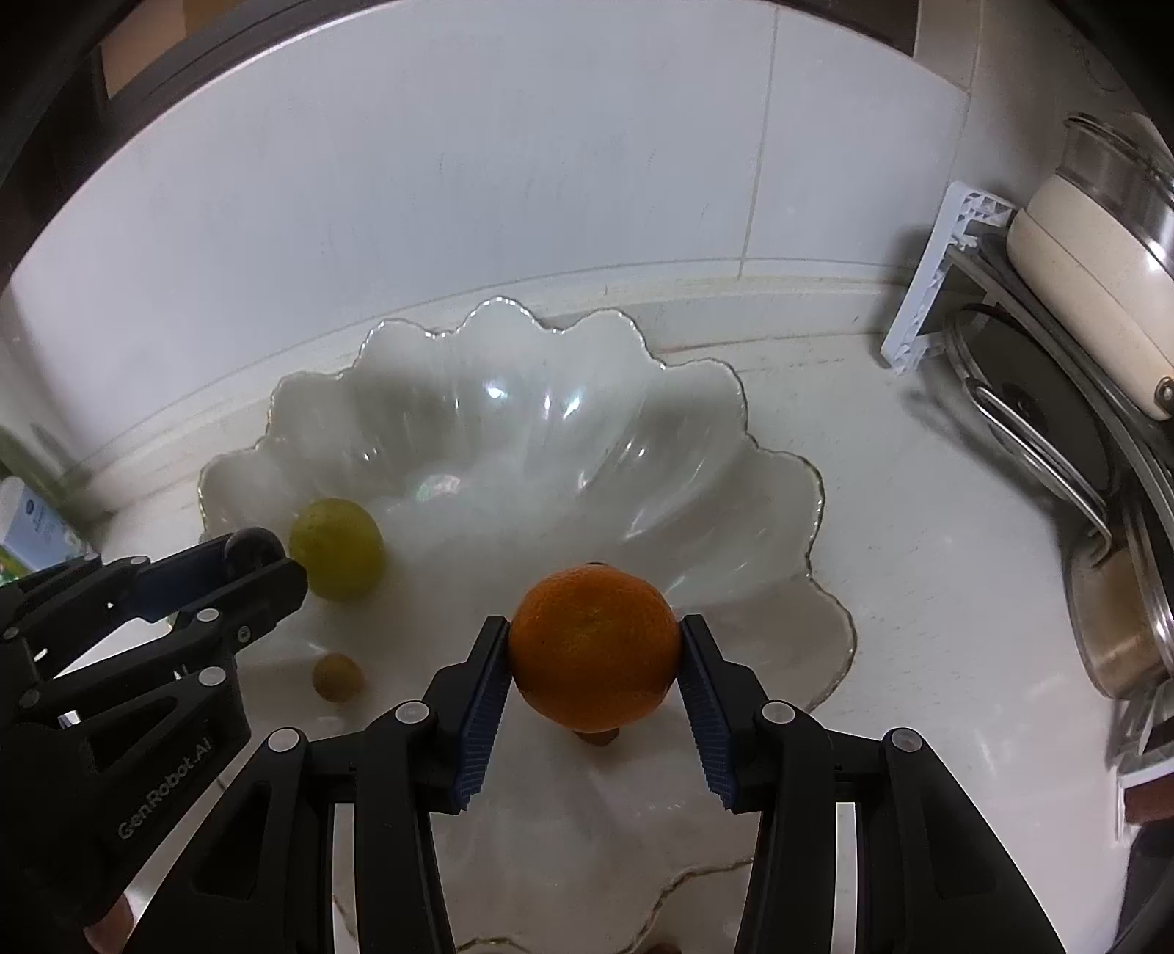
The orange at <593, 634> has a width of 42 millimetres.
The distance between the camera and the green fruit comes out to 174 millimetres.
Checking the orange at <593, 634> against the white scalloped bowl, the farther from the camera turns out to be the white scalloped bowl.
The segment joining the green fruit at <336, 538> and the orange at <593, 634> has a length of 134 millimetres.
